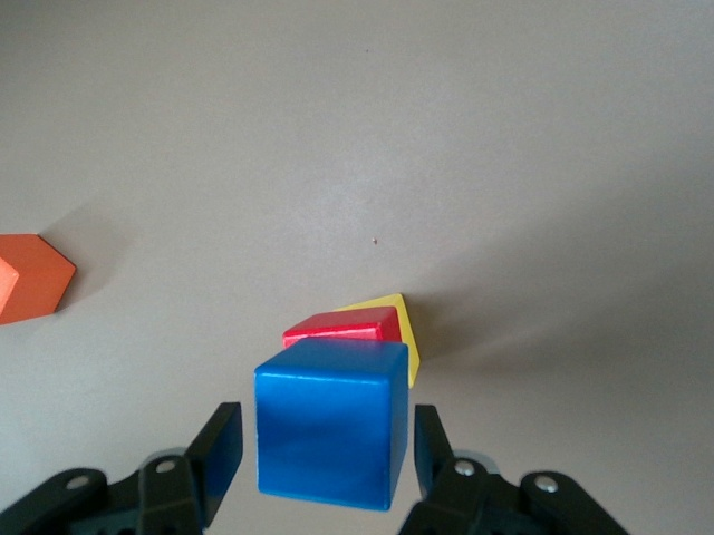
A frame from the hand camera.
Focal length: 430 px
Checking: how far is pixel (x=195, y=52) from my camera right now?
(A) 20.6 inches
(B) 7.0 inches
(C) 12.0 inches
C

Checking: how far is pixel (x=515, y=86) from my camera right now?
(A) 10.3 inches
(B) 5.1 inches
A

Checking: how far is pixel (x=384, y=101) from my camera right now?
(A) 47.4 inches
(B) 11.0 inches
(C) 22.8 inches
(D) 98.6 inches
B

Checking: how far is pixel (x=454, y=244) from my camera right now?
(A) 88.8 inches
(B) 44.1 inches
(C) 21.9 inches
(D) 10.9 inches
D

Checking: how far is pixel (x=215, y=249) from my camera right now?
(A) 6.9 inches
(B) 12.4 inches
B

Checking: how far is pixel (x=169, y=504) from my camera right now?
(A) 11.9 inches
(B) 6.8 inches
(C) 3.8 inches
(D) 21.0 inches
C

